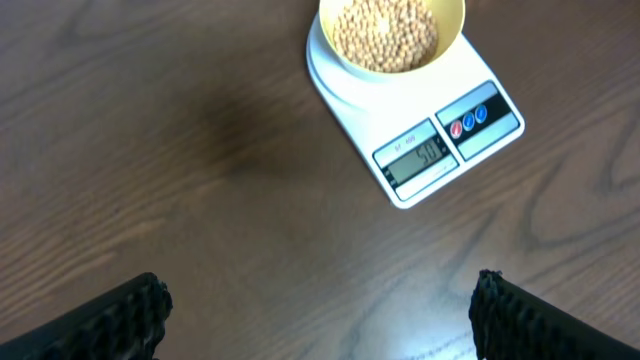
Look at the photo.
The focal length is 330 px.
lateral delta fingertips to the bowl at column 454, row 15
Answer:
Just about 112 mm right.
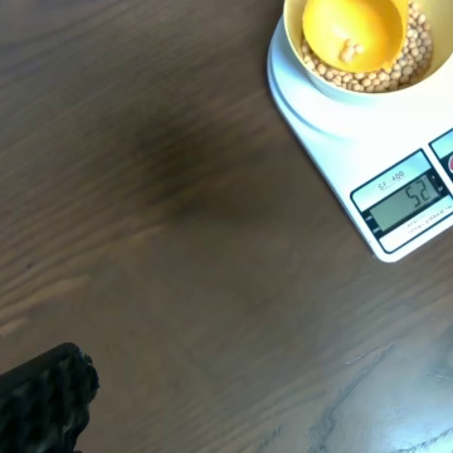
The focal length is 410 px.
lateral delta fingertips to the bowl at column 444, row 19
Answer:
Just about 111 mm right.
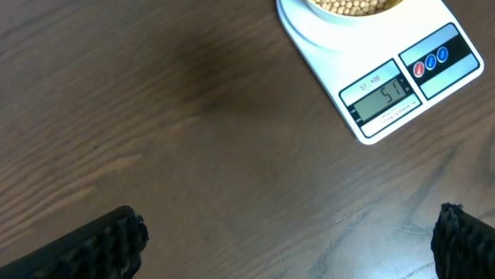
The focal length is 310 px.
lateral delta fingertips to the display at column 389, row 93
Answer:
Just about 99 mm right.
